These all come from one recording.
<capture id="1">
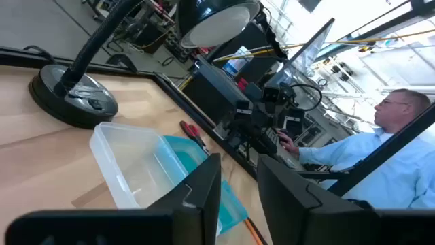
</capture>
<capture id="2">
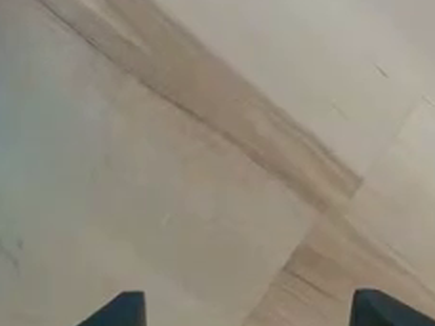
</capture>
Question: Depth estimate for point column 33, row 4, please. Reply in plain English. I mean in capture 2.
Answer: Looks like 161mm.

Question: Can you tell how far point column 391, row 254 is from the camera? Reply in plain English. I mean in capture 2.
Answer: About 182mm.

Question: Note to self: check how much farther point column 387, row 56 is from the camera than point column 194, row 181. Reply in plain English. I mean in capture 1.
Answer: Depth difference is 3198mm.

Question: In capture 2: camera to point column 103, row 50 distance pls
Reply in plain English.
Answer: It's 165mm away.

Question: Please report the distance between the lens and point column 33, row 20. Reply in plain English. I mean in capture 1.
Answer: It's about 1834mm away.

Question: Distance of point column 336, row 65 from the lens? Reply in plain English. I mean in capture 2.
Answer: It's roughly 181mm from the lens.

